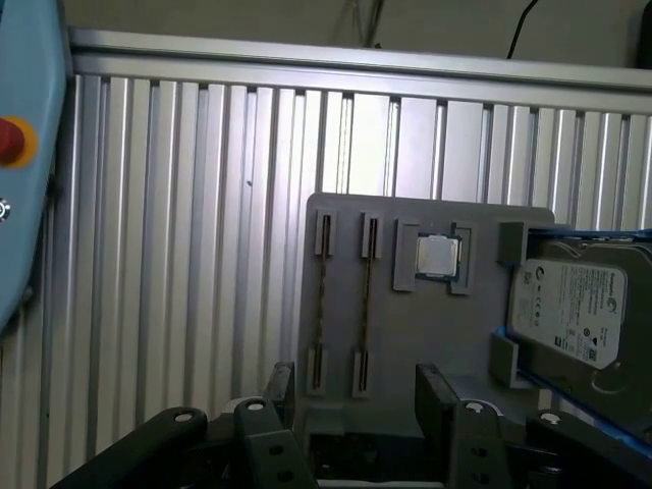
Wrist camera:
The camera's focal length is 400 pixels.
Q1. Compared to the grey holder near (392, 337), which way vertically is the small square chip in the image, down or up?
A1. up

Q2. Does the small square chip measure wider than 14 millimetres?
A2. yes

